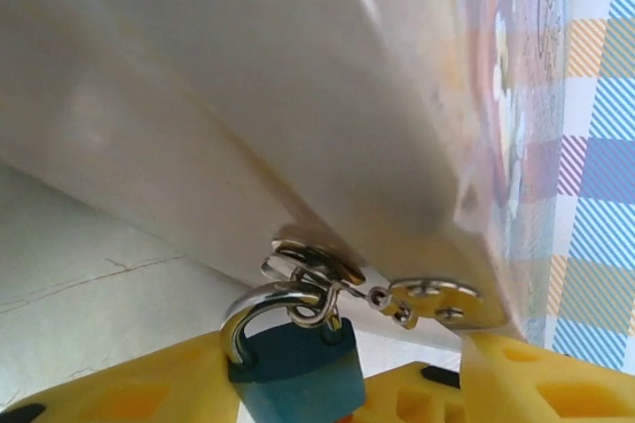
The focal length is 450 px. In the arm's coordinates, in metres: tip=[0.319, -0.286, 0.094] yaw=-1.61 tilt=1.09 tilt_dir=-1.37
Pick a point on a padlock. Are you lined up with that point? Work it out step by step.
Padlock: at (295, 376)
Going straight down, the gripper lands at: (347, 354)
Offset right in the picture ~ -0.013 m
Offset up in the picture ~ 0.001 m
Picture right, in the arm's axes = (cos(yaw), sin(yaw)) = (cos(-1.61), sin(-1.61)) = (-0.039, -0.999)
Picture up, in the arm's axes = (-sin(yaw), cos(yaw)) = (0.999, -0.039)
Move = offset right * picture right + offset up * picture up = -0.013 * (-0.039, -0.999) + 0.001 * (0.999, -0.039) = (0.002, 0.013) m
Goal = tip + move = (0.319, -0.286) + (0.002, 0.013) = (0.321, -0.273) m
Length of the move = sqrt(0.002**2 + 0.013**2) = 0.013 m
Lined up (within 0.02 m)? 0.013 < 0.02, so yes
